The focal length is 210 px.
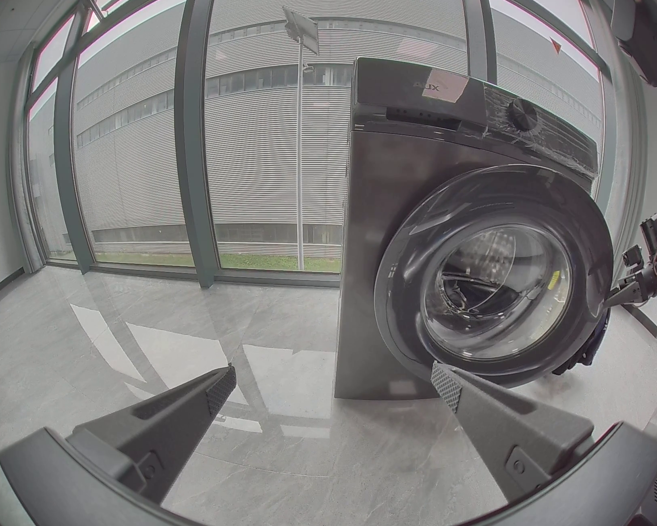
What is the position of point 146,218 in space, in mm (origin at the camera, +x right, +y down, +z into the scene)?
(-1214, -299, 1117)

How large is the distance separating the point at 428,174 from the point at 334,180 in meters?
0.782

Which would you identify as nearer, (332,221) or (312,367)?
(312,367)

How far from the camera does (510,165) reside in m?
0.255

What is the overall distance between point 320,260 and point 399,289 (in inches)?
34.53

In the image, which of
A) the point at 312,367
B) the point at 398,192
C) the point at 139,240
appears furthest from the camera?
the point at 139,240

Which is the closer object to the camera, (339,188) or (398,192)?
(398,192)

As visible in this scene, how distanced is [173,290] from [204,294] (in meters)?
0.245

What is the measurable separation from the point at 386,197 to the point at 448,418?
690mm

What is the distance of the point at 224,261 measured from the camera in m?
1.261

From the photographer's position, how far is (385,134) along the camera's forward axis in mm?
279

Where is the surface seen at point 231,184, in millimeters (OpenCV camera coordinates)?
(-527, -426, 1047)

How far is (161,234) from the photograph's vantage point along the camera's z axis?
1.164 m

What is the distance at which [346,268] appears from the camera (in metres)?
0.387

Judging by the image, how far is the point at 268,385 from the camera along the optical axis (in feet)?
2.091

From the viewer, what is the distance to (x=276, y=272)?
1258 mm

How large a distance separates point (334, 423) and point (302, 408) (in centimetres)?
11.0

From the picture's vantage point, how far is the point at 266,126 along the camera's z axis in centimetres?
91.0

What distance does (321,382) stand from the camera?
66.1cm

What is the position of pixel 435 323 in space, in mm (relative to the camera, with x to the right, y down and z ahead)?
(243, 137, 437)

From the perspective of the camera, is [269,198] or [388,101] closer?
[388,101]

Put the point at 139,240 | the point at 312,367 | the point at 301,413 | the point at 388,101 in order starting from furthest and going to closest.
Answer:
1. the point at 139,240
2. the point at 312,367
3. the point at 301,413
4. the point at 388,101

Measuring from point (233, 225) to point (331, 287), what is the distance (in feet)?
2.223
